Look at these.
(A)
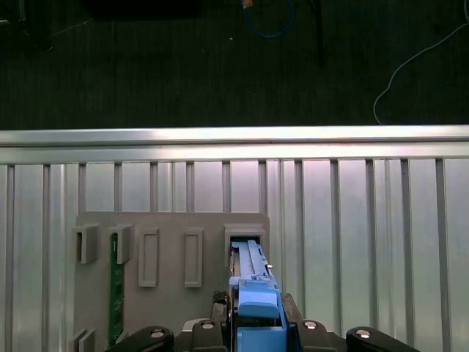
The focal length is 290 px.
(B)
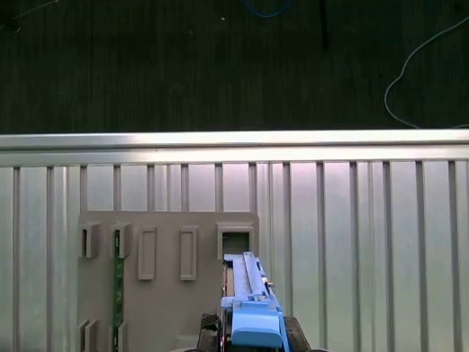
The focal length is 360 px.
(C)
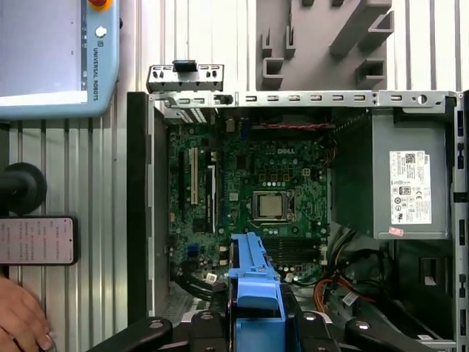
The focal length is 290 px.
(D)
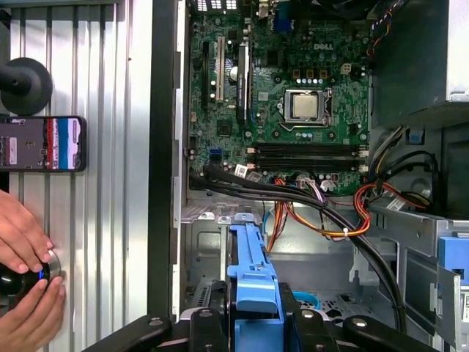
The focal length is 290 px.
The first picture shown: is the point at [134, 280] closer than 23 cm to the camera No
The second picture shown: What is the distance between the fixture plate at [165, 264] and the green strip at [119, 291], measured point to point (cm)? roughly 5.8 cm
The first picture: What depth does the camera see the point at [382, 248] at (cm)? Its depth is about 31.8 cm.
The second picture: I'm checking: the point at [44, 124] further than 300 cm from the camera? No
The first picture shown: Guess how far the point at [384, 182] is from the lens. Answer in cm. 32.1 cm or so.
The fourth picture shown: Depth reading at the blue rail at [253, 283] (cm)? The depth is 13.1 cm.
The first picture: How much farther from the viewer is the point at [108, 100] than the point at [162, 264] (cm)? That's about 83.1 cm.
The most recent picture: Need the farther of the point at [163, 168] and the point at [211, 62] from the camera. That's the point at [211, 62].
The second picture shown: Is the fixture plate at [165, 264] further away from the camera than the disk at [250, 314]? Yes
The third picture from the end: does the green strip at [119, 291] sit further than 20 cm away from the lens Yes
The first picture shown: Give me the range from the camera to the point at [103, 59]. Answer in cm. I'd estimate 113.9 cm.
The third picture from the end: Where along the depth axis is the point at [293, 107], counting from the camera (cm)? The camera is 125.1 cm from the point at [293, 107].
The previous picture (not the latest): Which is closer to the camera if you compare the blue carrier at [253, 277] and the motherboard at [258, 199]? The blue carrier is closer.
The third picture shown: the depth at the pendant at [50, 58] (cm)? Approximately 44.9 cm.
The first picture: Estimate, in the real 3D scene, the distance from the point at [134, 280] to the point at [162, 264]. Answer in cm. ~3.6 cm
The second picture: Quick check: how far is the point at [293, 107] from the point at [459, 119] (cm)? Around 60.0 cm, point to point.
